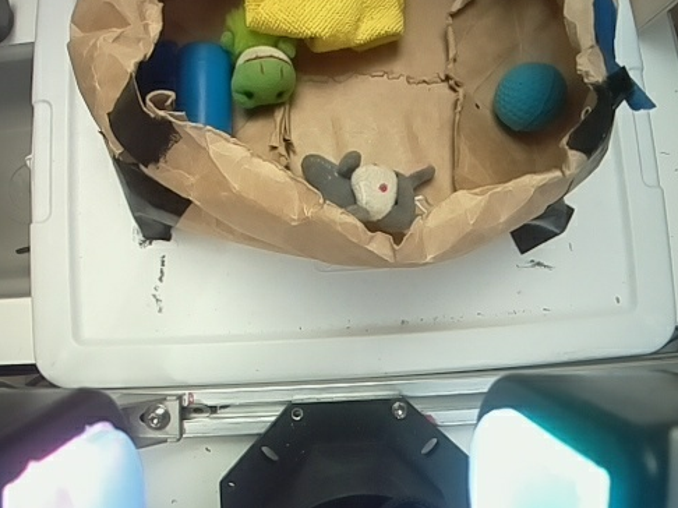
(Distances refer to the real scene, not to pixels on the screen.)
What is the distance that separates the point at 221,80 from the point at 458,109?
14.4 centimetres

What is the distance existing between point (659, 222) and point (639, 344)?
7.7 cm

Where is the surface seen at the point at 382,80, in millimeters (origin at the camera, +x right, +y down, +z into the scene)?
(29, -111, 296)

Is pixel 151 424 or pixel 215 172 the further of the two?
pixel 151 424

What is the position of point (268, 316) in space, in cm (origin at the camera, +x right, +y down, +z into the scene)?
(-4.3, 3.8, 28.3)

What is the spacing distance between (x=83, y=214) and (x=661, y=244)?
37.0cm

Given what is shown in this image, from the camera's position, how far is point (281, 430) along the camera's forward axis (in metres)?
0.268

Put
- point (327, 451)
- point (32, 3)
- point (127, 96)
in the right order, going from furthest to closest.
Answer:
point (32, 3) > point (327, 451) > point (127, 96)

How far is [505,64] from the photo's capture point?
0.998ft

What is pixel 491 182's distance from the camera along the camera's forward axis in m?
0.288

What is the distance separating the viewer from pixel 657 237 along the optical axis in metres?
0.297

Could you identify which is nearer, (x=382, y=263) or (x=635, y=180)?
(x=382, y=263)

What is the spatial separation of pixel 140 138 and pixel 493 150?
0.213m

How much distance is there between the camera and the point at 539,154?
11.71 inches

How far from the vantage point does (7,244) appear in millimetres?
342

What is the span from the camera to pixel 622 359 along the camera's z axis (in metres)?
0.296

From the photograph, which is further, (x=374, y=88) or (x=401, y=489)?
(x=374, y=88)

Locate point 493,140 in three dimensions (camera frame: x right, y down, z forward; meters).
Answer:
(0.096, -0.071, 0.295)

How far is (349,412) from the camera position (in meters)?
0.270

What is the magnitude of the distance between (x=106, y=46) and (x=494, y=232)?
17.2 cm

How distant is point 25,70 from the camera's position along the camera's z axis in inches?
12.17

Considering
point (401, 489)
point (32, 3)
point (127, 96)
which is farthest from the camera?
point (32, 3)

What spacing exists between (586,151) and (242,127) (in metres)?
0.192
